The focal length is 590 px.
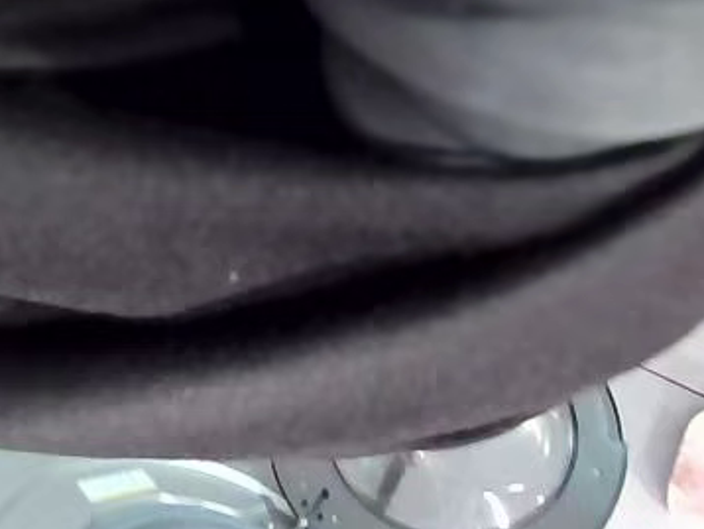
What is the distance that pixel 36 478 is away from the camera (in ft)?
1.682

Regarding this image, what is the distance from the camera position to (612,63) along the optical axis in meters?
0.063

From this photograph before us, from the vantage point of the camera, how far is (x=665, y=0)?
5.9 cm

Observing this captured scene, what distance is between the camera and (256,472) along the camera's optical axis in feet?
2.204

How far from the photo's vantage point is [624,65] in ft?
0.208

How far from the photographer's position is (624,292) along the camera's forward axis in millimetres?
83

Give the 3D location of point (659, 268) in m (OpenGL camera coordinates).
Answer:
(0.038, 0.000, -0.083)

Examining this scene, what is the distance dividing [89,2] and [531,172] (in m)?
0.052

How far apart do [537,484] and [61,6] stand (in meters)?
0.684

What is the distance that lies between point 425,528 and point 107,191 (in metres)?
0.660

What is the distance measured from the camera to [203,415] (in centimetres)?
7.6

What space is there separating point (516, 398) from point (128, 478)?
0.585m

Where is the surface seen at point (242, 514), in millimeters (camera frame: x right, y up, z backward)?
(-115, -254, -631)

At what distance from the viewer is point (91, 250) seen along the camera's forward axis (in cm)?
6.6

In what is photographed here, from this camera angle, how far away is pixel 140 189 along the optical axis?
64 millimetres

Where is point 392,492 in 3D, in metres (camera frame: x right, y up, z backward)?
(0.037, -0.237, -0.669)
